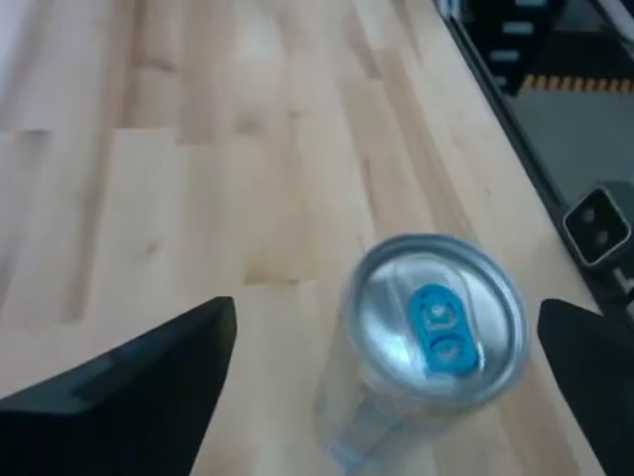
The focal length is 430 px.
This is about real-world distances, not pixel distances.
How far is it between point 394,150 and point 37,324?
265 mm

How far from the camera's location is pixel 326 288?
0.27 m

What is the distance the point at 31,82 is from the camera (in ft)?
1.16

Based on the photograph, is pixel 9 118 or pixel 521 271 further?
pixel 9 118

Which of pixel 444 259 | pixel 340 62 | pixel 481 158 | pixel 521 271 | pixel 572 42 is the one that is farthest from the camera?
pixel 572 42

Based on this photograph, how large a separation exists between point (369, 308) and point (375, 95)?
30.7 centimetres

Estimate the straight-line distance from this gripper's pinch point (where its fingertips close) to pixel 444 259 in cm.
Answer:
3.0

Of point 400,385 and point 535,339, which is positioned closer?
point 400,385

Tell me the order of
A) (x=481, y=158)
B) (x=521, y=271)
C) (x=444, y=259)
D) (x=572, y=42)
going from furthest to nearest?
(x=572, y=42), (x=481, y=158), (x=521, y=271), (x=444, y=259)

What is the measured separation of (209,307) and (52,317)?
0.629 feet

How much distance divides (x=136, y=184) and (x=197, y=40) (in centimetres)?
18.0

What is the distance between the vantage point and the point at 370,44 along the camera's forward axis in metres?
0.43

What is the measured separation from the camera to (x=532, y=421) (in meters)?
0.23

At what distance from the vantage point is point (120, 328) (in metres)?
0.24

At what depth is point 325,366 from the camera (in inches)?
9.17

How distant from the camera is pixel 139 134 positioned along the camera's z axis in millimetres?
331

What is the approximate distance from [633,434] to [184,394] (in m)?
0.08

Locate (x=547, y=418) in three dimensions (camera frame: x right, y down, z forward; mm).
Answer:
(130, 102, 229)

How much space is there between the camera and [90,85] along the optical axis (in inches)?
14.13

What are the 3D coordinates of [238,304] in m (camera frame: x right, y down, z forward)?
(-0.046, 0.040, 0.258)

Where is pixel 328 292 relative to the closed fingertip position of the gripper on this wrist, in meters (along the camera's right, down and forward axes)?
(-0.011, 0.014, 0.158)

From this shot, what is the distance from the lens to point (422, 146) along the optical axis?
1.148ft

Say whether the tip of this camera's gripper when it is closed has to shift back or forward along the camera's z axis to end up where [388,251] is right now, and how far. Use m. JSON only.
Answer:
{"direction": "forward", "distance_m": 0.019}

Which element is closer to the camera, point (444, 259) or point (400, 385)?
point (400, 385)

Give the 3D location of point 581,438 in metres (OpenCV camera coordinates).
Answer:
(0.147, 0.111, 0.224)

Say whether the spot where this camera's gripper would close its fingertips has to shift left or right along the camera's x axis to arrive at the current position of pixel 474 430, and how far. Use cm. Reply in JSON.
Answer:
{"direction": "right", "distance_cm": 6.7}

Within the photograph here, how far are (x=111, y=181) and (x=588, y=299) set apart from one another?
0.34 m
